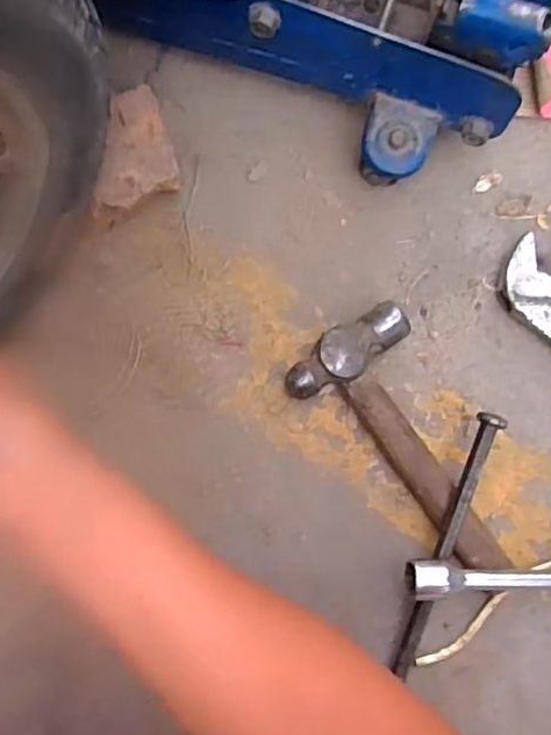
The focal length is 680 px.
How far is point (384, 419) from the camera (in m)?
0.540
